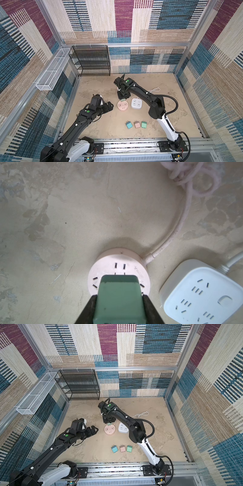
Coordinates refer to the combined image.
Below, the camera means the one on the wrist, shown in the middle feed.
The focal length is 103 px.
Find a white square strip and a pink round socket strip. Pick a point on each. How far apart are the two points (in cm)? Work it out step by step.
White square strip: at (203, 296), depth ≈ 15.3 cm
Pink round socket strip: at (109, 265), depth ≈ 15.4 cm
Offset across the image ≈ 14.8 cm
Depth offset = 15.4 - 15.3 = 0.1 cm
Straight-line distance = √(offset across the image² + depth offset²) = √(14.8² + 0.1²) = 14.8 cm
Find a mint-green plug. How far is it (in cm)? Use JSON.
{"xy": [117, 312], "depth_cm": 7.7}
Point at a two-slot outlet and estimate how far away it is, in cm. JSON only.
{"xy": [119, 266], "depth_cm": 15.2}
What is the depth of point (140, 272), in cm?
15.2
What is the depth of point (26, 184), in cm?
16.2
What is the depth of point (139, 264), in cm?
14.9
